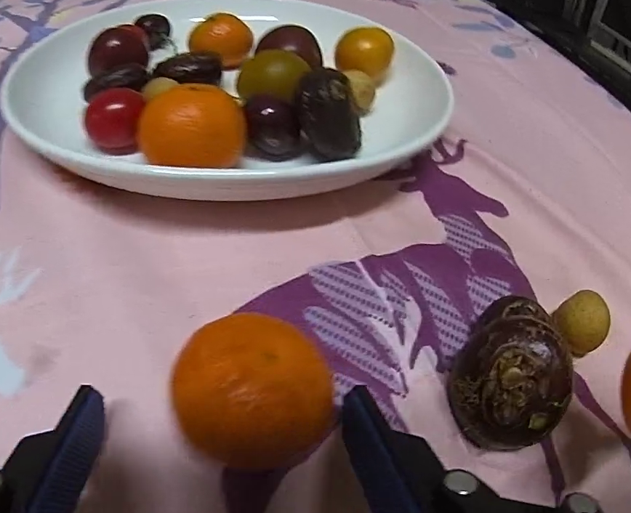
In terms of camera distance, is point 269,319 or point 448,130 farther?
point 448,130

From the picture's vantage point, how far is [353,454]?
0.11m

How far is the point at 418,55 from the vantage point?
0.27 meters

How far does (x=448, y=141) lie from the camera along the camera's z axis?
0.817ft

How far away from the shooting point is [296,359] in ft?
0.37

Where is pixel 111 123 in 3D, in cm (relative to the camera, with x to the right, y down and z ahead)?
(-9.0, -6.2, 18.1)

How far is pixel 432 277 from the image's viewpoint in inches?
7.12

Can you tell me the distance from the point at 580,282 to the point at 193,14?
319mm

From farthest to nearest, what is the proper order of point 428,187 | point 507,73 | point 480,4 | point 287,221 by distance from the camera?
point 480,4
point 507,73
point 428,187
point 287,221

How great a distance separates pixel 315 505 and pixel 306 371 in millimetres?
42

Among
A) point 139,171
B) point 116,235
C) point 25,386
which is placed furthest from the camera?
point 116,235

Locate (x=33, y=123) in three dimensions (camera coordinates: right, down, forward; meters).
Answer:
(-0.135, -0.069, 0.182)

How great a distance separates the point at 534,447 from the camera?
13.6 centimetres

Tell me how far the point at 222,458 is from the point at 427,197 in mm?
162

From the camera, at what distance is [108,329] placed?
0.14m

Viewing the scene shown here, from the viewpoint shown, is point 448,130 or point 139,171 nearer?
point 139,171

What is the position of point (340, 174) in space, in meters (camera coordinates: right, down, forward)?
(0.010, -0.030, 0.164)

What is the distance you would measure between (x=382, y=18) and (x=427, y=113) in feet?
0.79

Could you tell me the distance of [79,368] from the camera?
5.01 inches

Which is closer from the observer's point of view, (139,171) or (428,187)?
(139,171)

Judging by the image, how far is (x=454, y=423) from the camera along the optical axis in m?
0.14

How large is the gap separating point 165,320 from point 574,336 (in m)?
0.16

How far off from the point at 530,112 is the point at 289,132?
0.741 feet
